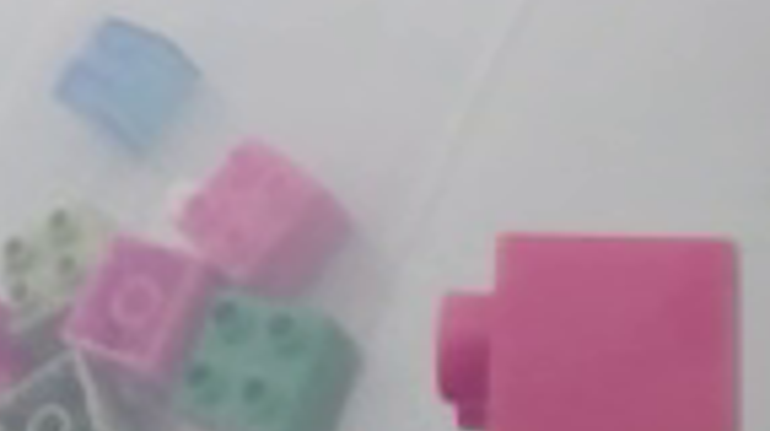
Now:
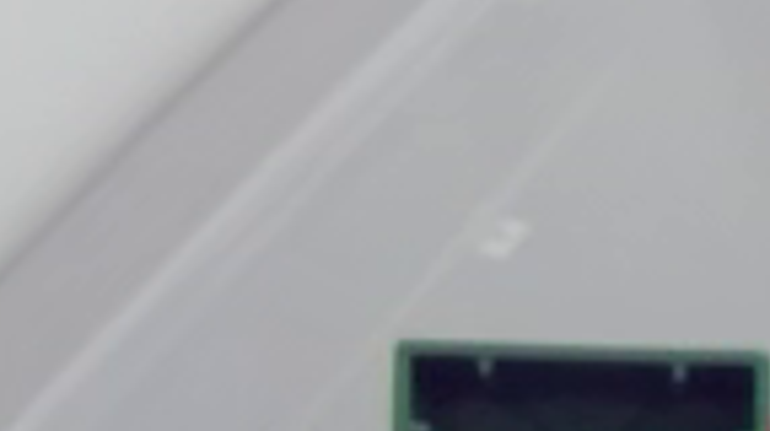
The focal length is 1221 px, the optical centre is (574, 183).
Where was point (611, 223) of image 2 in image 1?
out of view
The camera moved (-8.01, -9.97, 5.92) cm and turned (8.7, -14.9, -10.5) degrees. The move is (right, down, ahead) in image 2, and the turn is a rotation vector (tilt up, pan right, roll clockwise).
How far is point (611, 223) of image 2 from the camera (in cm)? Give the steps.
Match in image 1: out of view, so can't triangulate
Estimated depth ≈ 29.0 cm
